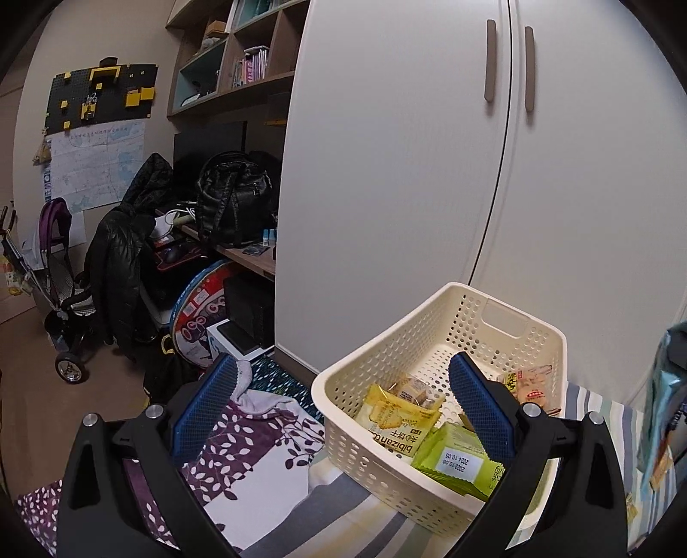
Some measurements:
Distance of the surface at <517, 249> from camera < 70 centimeters?
yes

Relative to the surface at <541, 289>, how far back does the surface at <352, 70> sit?
about 5.8 centimeters

The surface at <177, 350> — depth?
about 82.3 centimeters

How far is it from the surface at <550, 275> over to the surface at <478, 357>?
about 16.7 centimeters

